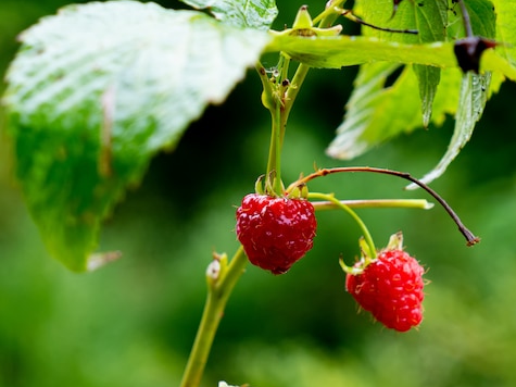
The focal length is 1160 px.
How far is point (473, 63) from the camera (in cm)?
19.0
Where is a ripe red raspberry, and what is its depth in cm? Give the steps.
Pixel: (389, 288)
Opposite edges: (365, 260), (417, 324)
Span in the image = √((417 - 365)² + (324 - 260)²) = 82 px
True span ≈ 1.8 cm
Depth = focal length × true span / span in the image = 1160 × 1.8 / 82 = 25.5 cm
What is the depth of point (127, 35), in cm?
19.4
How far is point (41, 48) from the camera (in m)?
0.194
